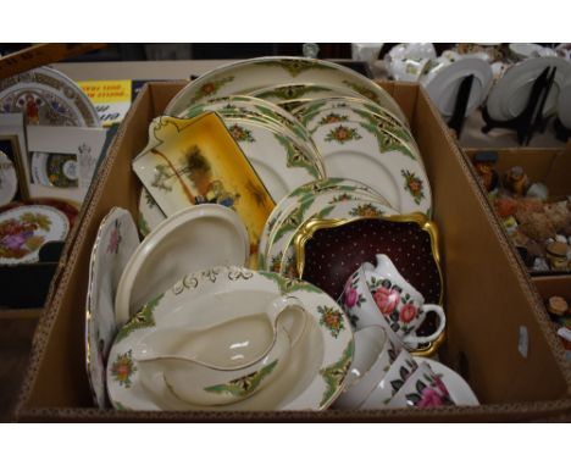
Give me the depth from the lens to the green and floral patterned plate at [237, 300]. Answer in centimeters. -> Approximately 86.6cm
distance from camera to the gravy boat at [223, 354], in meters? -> Approximately 0.854m
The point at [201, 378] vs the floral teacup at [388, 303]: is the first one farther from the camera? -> Nope
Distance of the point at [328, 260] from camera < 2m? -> Yep
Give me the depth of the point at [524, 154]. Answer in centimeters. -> Approximately 130.4cm
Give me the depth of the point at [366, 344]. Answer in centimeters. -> Approximately 86.3cm
